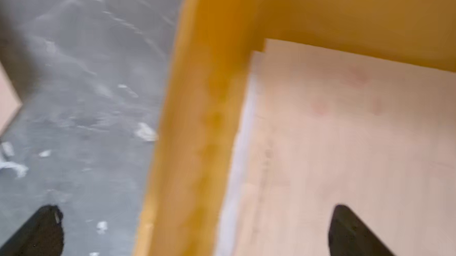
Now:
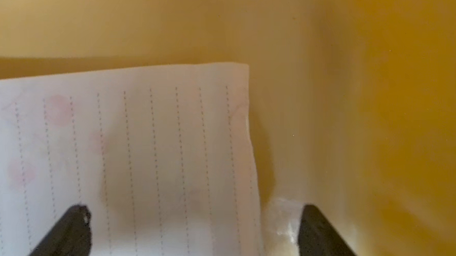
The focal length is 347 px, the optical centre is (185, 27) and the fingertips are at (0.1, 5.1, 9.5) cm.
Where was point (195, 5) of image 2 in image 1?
[444, 6]
